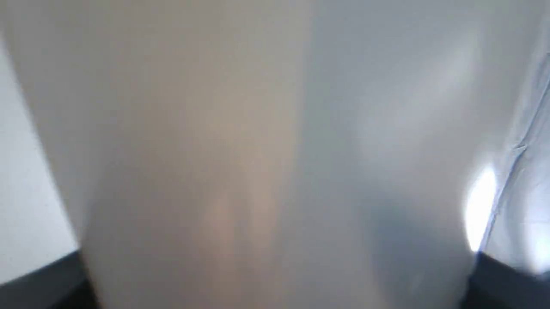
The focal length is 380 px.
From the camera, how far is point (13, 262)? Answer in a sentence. In camera coordinates, point (13, 262) has a depth of 25.2cm.
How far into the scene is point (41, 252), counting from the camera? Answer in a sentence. The camera is separated from point (41, 252) by 27.1cm.
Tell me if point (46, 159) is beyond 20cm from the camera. yes
